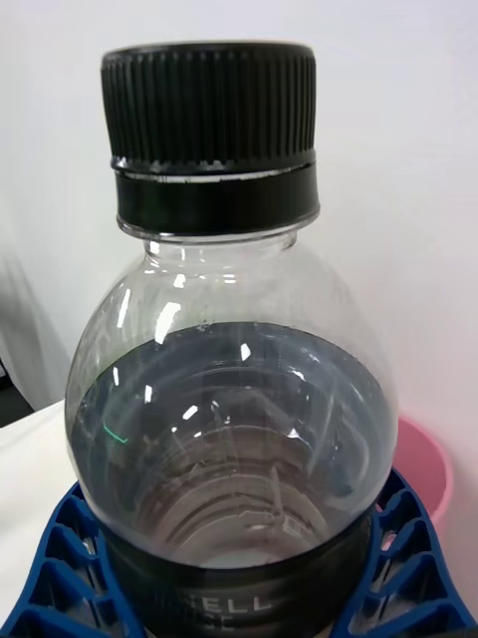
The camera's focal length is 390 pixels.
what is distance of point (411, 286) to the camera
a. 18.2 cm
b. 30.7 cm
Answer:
b
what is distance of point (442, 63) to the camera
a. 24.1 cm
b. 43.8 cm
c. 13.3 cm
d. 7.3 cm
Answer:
a
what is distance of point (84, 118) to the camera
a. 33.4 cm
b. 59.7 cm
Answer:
b
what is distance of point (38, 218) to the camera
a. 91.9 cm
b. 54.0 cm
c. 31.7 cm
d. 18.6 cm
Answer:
a
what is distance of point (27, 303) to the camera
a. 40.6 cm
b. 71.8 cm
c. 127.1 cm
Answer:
c
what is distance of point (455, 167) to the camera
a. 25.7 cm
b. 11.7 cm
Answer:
a
